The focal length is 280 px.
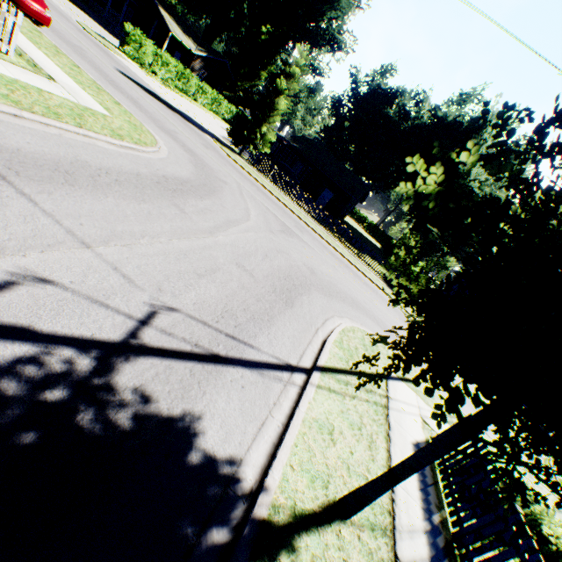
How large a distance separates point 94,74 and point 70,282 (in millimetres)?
15404

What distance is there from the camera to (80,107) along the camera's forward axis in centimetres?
896

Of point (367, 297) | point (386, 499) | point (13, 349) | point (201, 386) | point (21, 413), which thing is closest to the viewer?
point (21, 413)

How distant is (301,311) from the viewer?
27.1 feet

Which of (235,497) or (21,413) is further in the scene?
(235,497)

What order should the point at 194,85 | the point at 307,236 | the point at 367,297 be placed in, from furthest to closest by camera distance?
the point at 194,85, the point at 307,236, the point at 367,297

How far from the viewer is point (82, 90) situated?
10.4 meters

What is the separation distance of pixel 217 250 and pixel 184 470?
5.48 m

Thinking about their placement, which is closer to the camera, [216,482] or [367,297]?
[216,482]

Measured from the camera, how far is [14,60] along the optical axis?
28.7ft

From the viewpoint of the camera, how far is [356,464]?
15.5ft

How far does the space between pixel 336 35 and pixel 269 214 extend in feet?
152

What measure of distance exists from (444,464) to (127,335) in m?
7.11

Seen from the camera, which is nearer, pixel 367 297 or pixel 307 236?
pixel 367 297

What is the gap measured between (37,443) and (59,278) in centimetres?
223

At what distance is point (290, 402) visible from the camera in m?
5.02

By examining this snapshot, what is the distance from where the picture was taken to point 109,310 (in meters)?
4.04

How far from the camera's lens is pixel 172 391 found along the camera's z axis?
3.73 m

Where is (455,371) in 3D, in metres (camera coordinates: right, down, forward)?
(1.62, 0.84, 2.61)

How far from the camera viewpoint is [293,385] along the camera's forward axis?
215 inches

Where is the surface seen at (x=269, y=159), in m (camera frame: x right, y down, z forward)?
(-1.19, -12.21, 28.22)

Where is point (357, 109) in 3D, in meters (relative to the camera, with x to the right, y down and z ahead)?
(14.06, -31.43, 51.44)

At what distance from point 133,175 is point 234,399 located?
6996 mm
